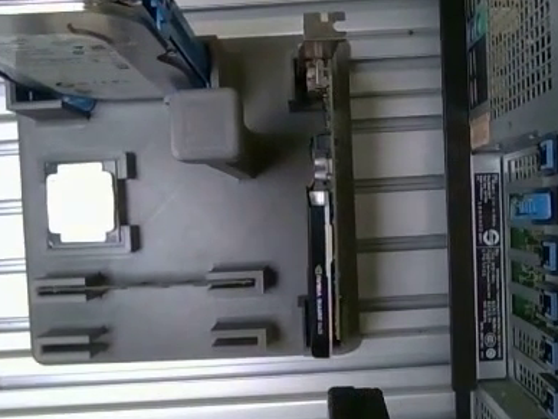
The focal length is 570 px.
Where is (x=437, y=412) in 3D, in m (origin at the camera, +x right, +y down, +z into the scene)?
(0.107, 0.136, 0.371)

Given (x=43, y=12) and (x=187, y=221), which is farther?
(x=187, y=221)

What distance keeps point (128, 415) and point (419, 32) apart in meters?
0.320

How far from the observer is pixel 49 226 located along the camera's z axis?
1.198ft

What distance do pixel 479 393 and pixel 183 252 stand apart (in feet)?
0.685

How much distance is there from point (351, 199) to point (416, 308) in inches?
3.36

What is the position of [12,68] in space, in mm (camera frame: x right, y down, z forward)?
(-136, -72, 302)

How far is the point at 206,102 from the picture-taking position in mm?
234

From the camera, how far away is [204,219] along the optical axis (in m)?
0.373

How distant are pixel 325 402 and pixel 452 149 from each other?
18.5cm

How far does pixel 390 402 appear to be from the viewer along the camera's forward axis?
37.3 cm

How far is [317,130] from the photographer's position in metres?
0.369

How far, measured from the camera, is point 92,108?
378 mm

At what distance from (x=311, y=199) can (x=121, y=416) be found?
21.0 cm

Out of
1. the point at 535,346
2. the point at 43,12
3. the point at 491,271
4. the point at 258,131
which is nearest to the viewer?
the point at 43,12

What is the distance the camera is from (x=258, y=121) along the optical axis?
37.2cm

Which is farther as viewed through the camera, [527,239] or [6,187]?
[6,187]

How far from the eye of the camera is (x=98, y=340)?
377 mm

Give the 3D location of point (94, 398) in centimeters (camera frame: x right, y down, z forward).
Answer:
(-12.4, 12.7, 38.7)

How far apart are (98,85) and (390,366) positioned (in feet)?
0.831

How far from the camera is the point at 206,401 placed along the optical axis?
381 millimetres

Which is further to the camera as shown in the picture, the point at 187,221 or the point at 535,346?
the point at 187,221

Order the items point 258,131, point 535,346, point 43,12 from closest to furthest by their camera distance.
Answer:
1. point 43,12
2. point 535,346
3. point 258,131
